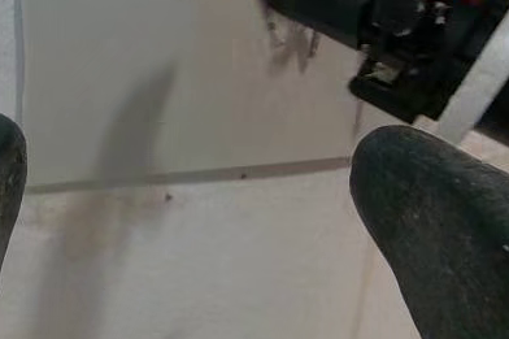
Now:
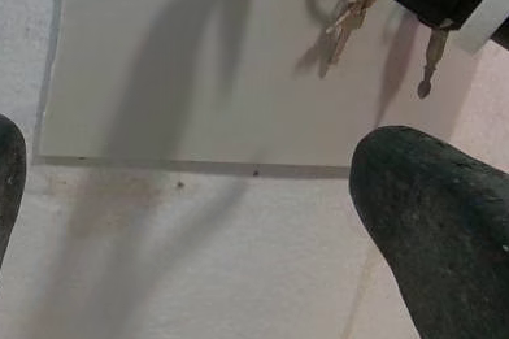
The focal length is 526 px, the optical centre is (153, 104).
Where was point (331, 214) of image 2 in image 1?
[325, 206]
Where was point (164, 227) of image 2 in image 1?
[158, 241]
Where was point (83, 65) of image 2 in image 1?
[54, 92]
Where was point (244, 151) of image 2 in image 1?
[228, 155]
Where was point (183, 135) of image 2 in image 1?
[164, 148]
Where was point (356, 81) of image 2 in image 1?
[331, 72]
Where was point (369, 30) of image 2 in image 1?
hidden
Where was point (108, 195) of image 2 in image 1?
[97, 216]
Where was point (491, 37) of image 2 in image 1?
moved
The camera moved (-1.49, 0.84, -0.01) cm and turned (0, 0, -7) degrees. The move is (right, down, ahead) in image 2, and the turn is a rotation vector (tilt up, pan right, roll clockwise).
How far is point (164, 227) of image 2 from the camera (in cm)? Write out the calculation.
Same point in image 1: (158, 241)
Lens distortion: small
With the camera's turn undone = (158, 241) rotated by (0, 0, 7) degrees = (141, 241)
Shift in x = 141 − 164 = -23 px
Pixels from centre = 141 − 153 = -12 px
Depth = (focal length × move right − pixels from centre × move ahead) ÷ shift = (526 × (-1.49) − (-12) × (-0.01)) ÷ (-23) = (-783.74 − 0.12) ÷ (-23) = -783.86 ÷ (-23) = 34.1 cm
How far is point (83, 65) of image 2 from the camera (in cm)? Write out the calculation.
Same point in image 1: (54, 92)
Lens distortion: small
With the camera's turn undone = (54, 92) rotated by (0, 0, 7) degrees = (56, 80)
Shift in x = 56 − 83 = -27 px
Pixels from centre = 56 − 153 = -97 px
Depth = (focal length × move right − pixels from centre × move ahead) ÷ shift = (526 × (-1.49) − (-97) × (-0.01)) ÷ (-27) = (-783.74 − 0.97) ÷ (-27) = -784.71 ÷ (-27) = 29.1 cm
